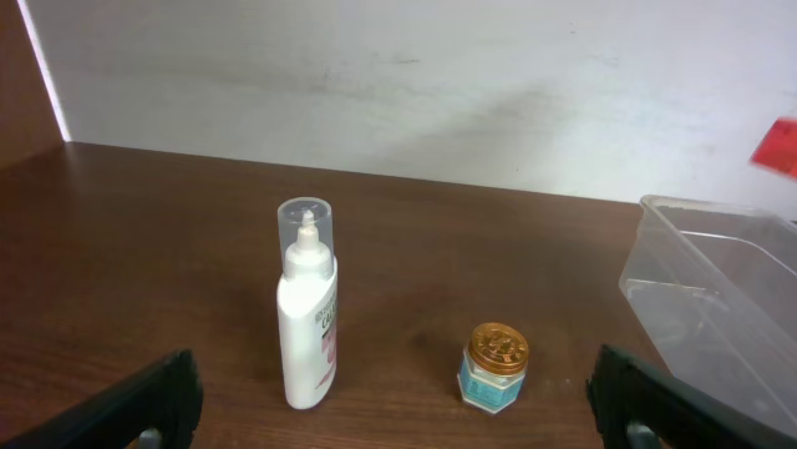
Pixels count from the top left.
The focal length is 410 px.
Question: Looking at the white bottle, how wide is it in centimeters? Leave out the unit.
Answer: 3.4

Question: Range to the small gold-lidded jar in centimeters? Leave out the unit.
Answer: 26.3

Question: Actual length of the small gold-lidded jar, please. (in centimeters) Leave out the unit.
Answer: 5.9

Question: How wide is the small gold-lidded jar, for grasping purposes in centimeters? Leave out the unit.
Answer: 4.1

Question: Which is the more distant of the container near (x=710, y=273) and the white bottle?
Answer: container

